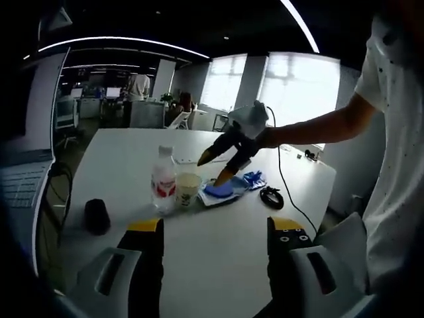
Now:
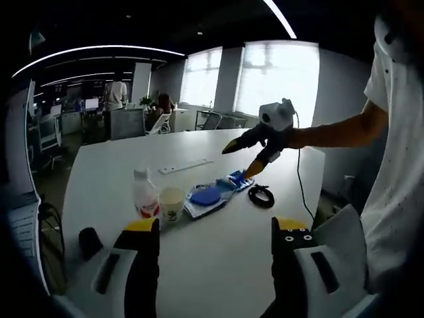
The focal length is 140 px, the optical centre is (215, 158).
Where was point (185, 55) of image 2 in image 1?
[210, 58]
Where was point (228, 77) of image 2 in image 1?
[250, 84]
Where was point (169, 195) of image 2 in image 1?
[186, 178]
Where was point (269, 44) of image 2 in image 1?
[293, 56]
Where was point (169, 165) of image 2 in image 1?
[187, 157]
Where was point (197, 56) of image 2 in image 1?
[222, 60]
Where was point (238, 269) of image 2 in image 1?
[243, 261]
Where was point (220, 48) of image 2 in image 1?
[245, 55]
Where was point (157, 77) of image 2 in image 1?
[180, 76]
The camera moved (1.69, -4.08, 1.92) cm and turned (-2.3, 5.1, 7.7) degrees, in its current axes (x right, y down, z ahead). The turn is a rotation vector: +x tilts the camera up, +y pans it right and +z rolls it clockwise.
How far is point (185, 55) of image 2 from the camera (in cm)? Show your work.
Match in image 1: (210, 58)
Lens distortion: too large to triangulate
Depth by eye ≈ 370.2 cm
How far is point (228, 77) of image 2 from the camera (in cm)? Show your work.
Match in image 1: (250, 84)
Lens distortion: too large to triangulate
Depth by eye ≈ 292.2 cm
